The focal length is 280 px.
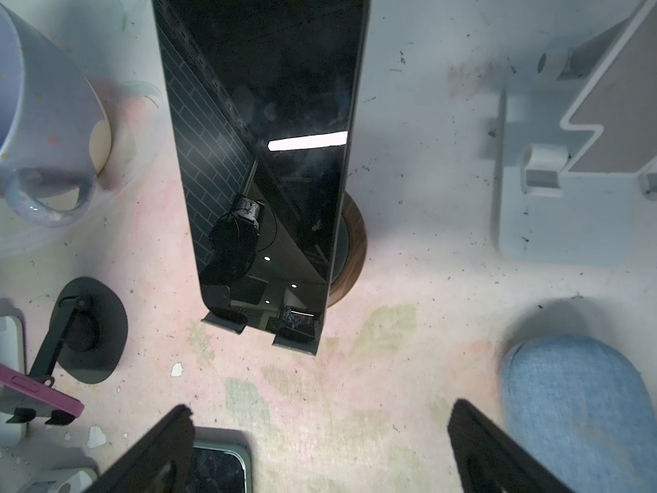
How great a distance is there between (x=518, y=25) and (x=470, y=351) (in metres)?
0.197

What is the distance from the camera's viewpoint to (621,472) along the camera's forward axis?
0.441 ft

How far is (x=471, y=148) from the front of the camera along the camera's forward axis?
0.188 m

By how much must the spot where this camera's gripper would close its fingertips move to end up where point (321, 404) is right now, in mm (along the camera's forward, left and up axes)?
(102, 0, -52)

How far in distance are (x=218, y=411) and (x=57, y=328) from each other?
0.144 metres

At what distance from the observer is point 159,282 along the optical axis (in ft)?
0.733

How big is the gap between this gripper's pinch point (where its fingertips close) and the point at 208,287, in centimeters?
9.0

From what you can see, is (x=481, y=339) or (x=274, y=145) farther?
(x=481, y=339)

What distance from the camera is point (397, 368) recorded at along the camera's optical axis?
187 mm

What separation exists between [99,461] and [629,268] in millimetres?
410

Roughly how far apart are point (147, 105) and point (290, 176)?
0.677ft

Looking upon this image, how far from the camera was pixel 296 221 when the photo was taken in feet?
0.391

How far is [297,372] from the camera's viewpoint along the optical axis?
199 millimetres

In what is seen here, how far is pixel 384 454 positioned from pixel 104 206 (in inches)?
11.47

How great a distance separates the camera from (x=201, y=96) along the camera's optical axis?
0.102 meters

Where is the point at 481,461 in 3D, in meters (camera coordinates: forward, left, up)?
(0.073, -0.040, -0.053)

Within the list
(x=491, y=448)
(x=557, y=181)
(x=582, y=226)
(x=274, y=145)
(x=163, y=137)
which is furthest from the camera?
(x=163, y=137)

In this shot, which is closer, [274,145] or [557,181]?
[274,145]

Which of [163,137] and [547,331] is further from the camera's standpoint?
[163,137]

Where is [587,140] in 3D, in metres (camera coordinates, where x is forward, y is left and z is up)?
(0.129, -0.113, 0.043)

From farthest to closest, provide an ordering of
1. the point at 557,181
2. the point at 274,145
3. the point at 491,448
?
the point at 557,181 → the point at 274,145 → the point at 491,448

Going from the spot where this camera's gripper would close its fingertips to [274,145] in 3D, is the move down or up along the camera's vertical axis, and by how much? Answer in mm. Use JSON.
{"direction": "up", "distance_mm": 89}

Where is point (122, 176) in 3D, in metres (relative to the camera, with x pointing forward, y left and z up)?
(0.235, 0.179, 0.057)

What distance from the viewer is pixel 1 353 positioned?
0.238 m

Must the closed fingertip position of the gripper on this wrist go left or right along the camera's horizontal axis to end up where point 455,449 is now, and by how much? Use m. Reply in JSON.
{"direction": "right", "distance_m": 0.045}

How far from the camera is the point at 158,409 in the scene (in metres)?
0.217

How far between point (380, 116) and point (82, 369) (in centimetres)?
31.6
